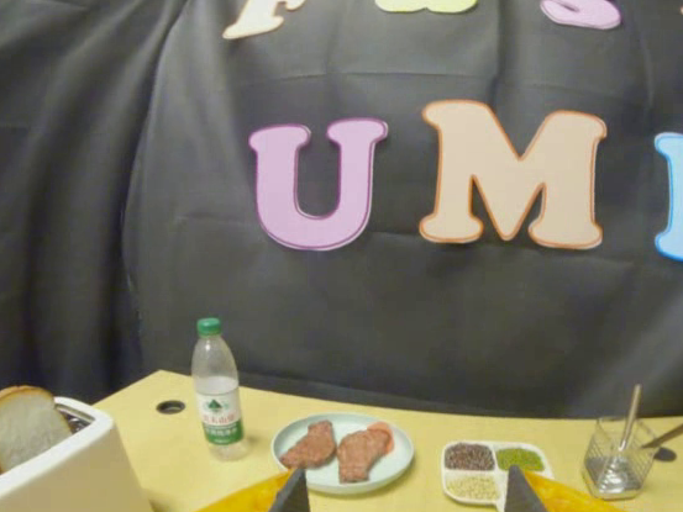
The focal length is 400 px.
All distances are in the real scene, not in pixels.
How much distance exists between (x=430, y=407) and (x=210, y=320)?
0.53 metres

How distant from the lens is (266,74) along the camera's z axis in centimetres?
85.7

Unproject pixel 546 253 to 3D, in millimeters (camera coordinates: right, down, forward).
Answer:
(390, -16, 710)

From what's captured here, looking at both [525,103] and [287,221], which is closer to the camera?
[525,103]

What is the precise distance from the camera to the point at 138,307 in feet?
3.06

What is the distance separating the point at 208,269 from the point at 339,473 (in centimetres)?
60.7

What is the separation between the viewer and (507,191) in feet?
2.36

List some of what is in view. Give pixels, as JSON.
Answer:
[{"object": "toaster", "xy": [41, 486]}]

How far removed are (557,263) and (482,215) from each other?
183 millimetres

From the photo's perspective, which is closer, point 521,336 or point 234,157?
point 521,336

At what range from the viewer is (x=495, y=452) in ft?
1.62

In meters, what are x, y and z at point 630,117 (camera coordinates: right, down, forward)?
(0.560, -0.360, 0.633)

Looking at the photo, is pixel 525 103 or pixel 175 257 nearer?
pixel 525 103

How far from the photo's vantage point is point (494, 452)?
495 millimetres

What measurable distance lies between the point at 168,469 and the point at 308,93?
0.84 metres

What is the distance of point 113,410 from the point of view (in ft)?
2.10

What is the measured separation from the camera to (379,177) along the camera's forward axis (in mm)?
792

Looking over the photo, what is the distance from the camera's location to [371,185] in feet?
2.61
